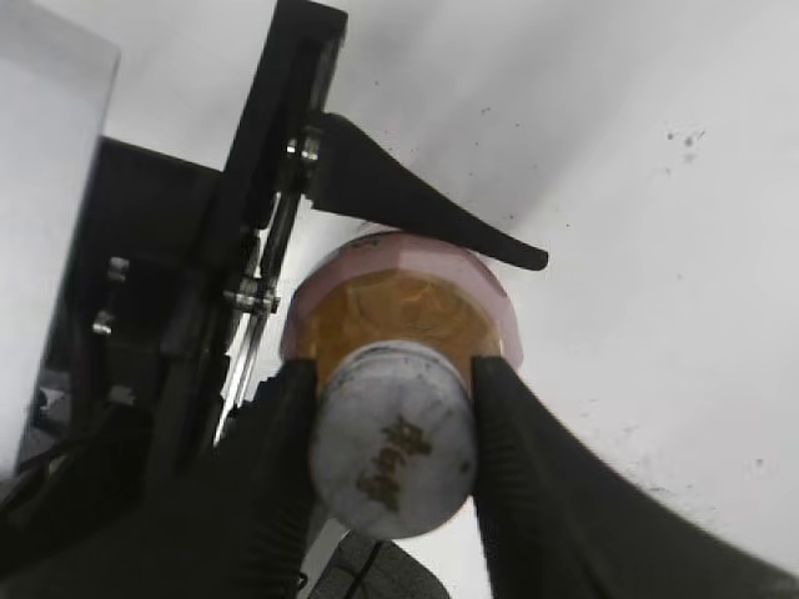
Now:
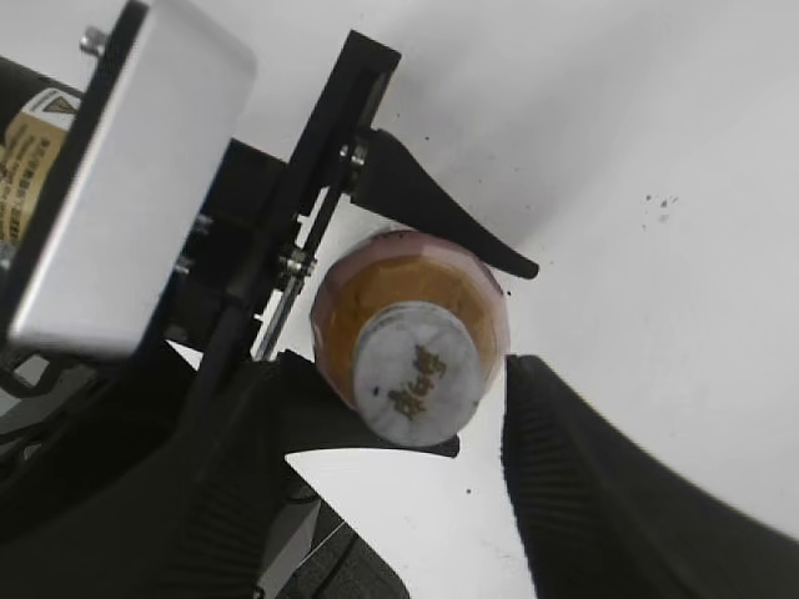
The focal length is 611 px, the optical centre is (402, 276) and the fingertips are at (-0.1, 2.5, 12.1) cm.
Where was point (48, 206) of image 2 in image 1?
out of view
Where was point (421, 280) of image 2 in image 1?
[400, 302]
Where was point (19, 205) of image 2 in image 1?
out of view
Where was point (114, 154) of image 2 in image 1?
out of view
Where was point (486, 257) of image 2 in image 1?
[483, 250]
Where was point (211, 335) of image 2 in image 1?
[160, 394]
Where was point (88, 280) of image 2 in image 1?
out of view
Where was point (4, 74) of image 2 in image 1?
out of view
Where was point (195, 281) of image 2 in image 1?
[122, 340]
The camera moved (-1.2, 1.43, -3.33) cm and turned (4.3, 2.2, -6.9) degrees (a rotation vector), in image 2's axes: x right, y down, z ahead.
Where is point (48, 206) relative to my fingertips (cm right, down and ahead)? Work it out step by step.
Same point in image 1: out of view, so can't triangulate
Depth by eye ≈ 10.7 cm
Right of the camera = (x − centre x) × depth ÷ focal length = (48 − 402) × 10.7 ÷ 611 = -6.2 cm
Down from the camera = (y − centre y) × depth ÷ focal length = (206 − 276) × 10.7 ÷ 611 = -1.2 cm
From the fingertips = (right, down, depth) − fingertips = (-6.2, -1.2, 10.7) − (-0.1, 2.5, 12.1) = (-6.1, -3.7, -1.4) cm
Would the fingertips close on that exact spot? no
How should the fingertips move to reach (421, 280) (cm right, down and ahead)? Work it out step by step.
Same point in image 1: (400, 302)
Lens distortion: small
Corrected for the turn = (400, 302) rotated by (-4.3, -2.2, 6.9) degrees = (371, 346)
Disparity in y = 346 − 280 = 66 px
Pixels from centre = 346 − 276 = 70 px
Depth = (focal length × move down − pixels from centre × move ahead) ÷ disparity = (611 × 1.43 − 70 × (-3.33)) ÷ 66 = (873.73 − (-233.1)) ÷ 66 = 1106.83 ÷ 66 = 16.8 cm
Right of the camera = (x − centre x) × depth ÷ focal length = (421 − 402) × 16.8 ÷ 611 = 0.5 cm
Down from the camera = (y − centre y) × depth ÷ focal length = (280 − 276) × 16.8 ÷ 611 = 0.1 cm
From the fingertips = (right, down, depth) − fingertips = (0.5, 0.1, 16.8) − (-0.1, 2.5, 12.1) = (0.6, -2.4, 4.7) cm
Would the fingertips close on that exact spot? no
